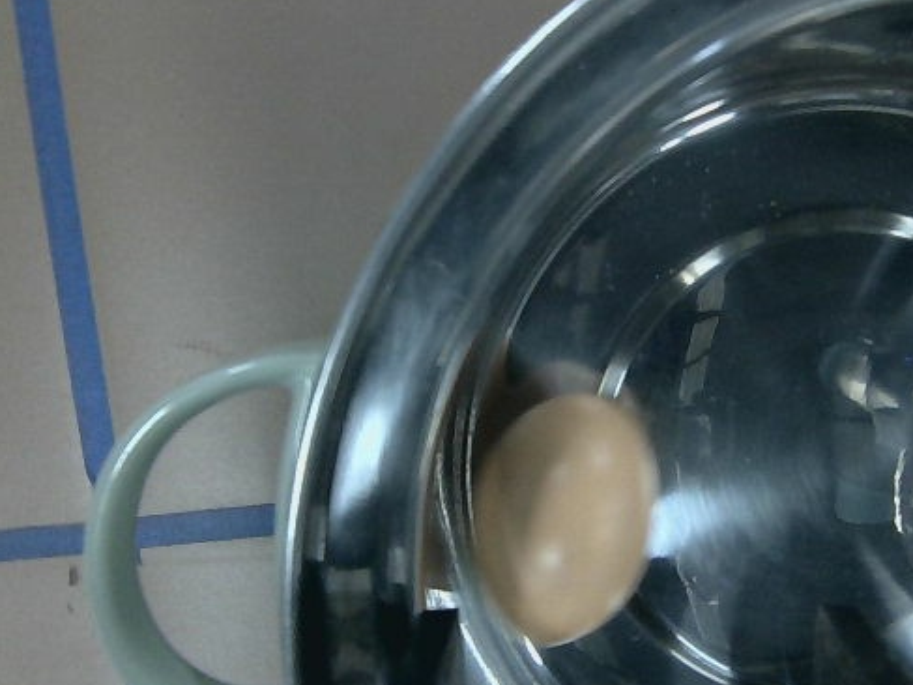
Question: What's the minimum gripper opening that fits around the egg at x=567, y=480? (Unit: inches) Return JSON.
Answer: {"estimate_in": 1.6}

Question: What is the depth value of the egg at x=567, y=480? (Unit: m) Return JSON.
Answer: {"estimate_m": 0.192}

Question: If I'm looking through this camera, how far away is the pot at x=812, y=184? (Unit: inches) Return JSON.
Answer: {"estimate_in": 8.9}

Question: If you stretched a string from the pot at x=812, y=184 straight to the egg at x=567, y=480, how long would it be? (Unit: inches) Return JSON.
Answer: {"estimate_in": 4.0}

